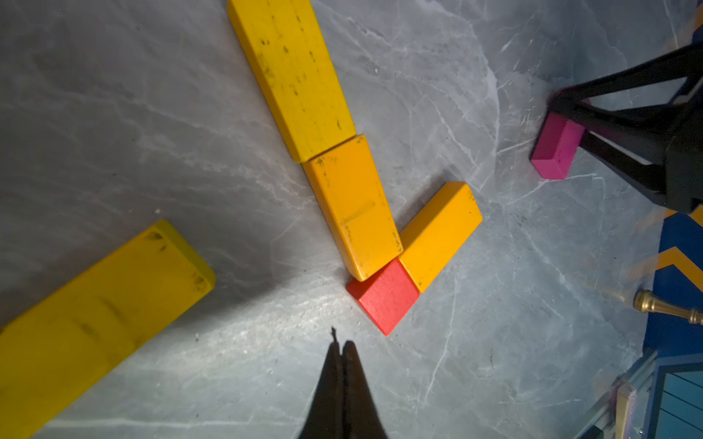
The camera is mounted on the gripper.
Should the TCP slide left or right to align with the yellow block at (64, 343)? left
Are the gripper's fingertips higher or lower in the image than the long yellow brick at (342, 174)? lower
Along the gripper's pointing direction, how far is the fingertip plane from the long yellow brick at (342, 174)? 44 millimeters
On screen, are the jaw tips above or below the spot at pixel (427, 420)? above
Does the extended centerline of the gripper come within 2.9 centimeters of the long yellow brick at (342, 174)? no
